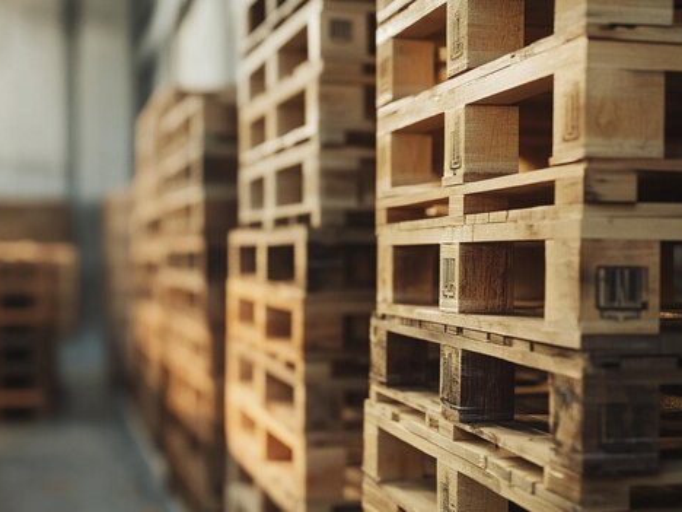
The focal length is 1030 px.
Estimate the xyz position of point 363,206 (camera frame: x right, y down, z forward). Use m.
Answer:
(0.09, -0.20, 4.18)

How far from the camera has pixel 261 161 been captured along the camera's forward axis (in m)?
4.92

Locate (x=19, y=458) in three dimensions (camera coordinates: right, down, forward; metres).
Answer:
(-2.84, 1.79, 9.25)

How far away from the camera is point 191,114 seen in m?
6.62

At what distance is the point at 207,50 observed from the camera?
10852mm

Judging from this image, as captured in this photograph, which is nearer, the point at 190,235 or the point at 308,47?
the point at 308,47

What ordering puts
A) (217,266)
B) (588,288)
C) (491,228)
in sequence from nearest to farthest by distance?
(588,288)
(491,228)
(217,266)

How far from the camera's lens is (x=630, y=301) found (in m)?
2.17

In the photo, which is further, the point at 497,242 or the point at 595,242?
the point at 497,242

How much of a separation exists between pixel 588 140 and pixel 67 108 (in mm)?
16992

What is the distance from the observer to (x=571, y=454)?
7.10 ft

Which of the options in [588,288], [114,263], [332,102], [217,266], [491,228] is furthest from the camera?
[114,263]

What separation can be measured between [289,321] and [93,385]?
369 inches

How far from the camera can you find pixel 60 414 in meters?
11.4

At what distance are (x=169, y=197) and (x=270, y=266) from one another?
2.79 m

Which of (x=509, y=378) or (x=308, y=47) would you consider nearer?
(x=509, y=378)

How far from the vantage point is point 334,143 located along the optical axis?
162 inches

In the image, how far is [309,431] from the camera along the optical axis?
4071mm

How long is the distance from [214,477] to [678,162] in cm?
445

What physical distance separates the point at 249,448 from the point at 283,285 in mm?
886

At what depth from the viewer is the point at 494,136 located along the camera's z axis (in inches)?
106

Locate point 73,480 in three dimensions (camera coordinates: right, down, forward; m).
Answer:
(-2.13, 1.79, 8.35)

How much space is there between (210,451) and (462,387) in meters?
3.67
